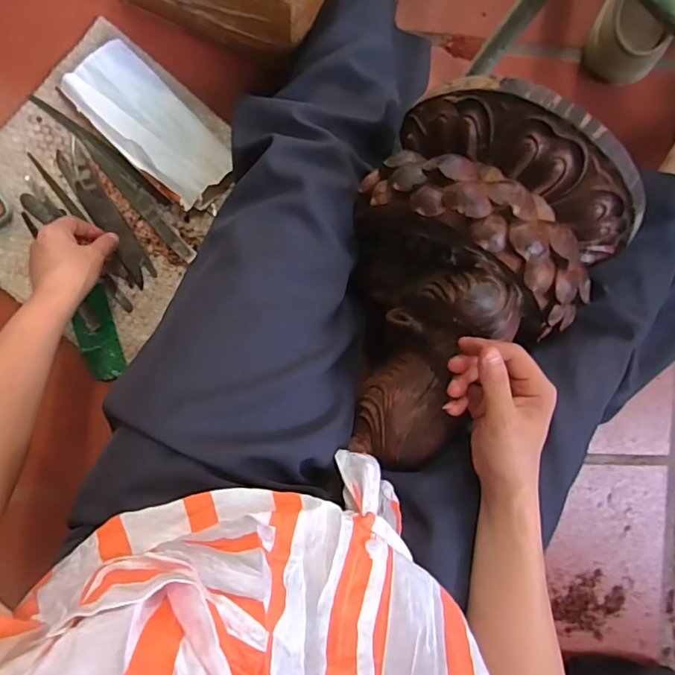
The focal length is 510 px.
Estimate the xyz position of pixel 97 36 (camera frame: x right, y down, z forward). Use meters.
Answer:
(-0.267, -0.336, 0.569)

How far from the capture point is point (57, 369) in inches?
22.59

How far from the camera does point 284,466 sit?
39.3cm

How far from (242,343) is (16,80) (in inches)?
18.05

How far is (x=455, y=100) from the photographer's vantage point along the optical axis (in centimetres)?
41.5

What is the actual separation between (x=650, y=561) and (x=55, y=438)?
0.747 metres

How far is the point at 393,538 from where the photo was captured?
0.365m

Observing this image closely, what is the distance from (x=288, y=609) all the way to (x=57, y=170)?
0.537 m

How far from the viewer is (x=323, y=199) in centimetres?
44.3

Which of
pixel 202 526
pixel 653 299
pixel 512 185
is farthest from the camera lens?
pixel 653 299

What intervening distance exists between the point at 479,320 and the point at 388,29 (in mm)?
342

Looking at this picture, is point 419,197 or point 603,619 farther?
point 603,619

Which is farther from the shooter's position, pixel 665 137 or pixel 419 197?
pixel 665 137

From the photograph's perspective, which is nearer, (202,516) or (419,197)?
(202,516)

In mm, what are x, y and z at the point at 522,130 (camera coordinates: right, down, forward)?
(140, -157, 386)

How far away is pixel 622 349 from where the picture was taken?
1.618 feet

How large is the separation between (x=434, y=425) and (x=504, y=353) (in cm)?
9.6

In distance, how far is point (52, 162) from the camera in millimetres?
574

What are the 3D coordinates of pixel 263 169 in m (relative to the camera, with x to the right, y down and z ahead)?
(-0.065, -0.148, 0.450)

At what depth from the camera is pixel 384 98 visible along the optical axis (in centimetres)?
50.9

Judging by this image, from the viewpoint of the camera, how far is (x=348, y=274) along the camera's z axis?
0.456 m

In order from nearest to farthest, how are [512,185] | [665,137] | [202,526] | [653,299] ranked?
[202,526], [512,185], [653,299], [665,137]

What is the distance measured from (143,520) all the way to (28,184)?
43.6 cm
